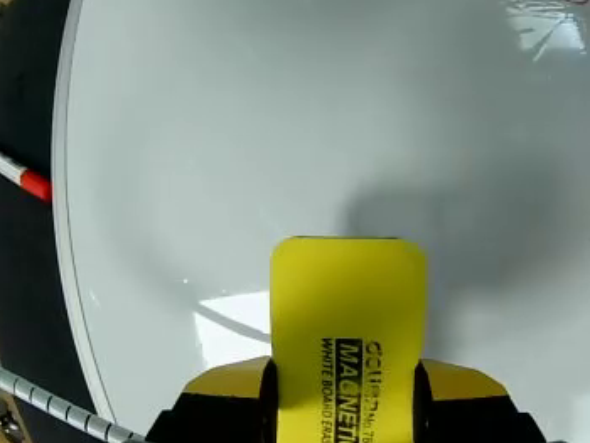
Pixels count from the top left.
<question>Taking depth into account, what's the distance between the eraser at pixel 346,373 and pixel 236,108?
[A] 0.258 m [B] 0.048 m [C] 0.148 m [D] 0.085 m</question>
<answer>C</answer>
<question>Which object, pixel 134,425 or pixel 472,379, has more distance to the camera?
[A] pixel 472,379 [B] pixel 134,425</question>
<answer>B</answer>
<question>Need to know if the eraser at pixel 346,373 is further from the camera than pixel 587,332.
[A] Yes [B] No</question>
<answer>B</answer>
<question>How much distance separates the camera from pixel 236,108?
[A] 0.190 m [B] 0.410 m</question>
<answer>A</answer>
<question>What's the depth to pixel 348,258?
[A] 0.035 m [B] 0.106 m [C] 0.061 m</question>
<answer>B</answer>
